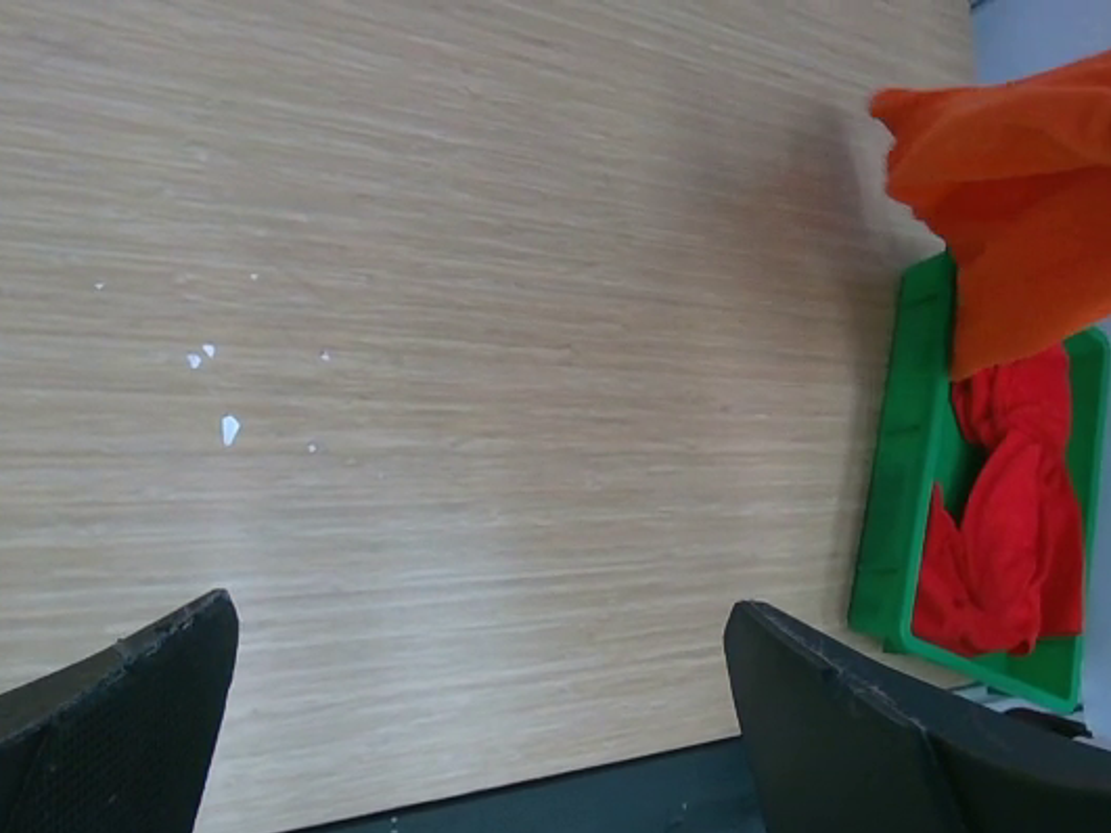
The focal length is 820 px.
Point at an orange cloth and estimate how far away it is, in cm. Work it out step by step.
Pixel: (1040, 176)
Edge pixels: (1024, 81), (1079, 328)
Span in pixels = √((1079 − 1024)² + (328 − 81)²) = 253 px
Actual span ≈ 17.3 cm
Distance = focal length × actual span ÷ span in pixels = 820 × 17.3 ÷ 253 = 56.1 cm
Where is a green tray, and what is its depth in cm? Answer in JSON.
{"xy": [919, 448], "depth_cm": 65.8}
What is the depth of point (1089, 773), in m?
0.066
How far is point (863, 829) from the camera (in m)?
0.096
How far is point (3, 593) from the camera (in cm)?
39.6
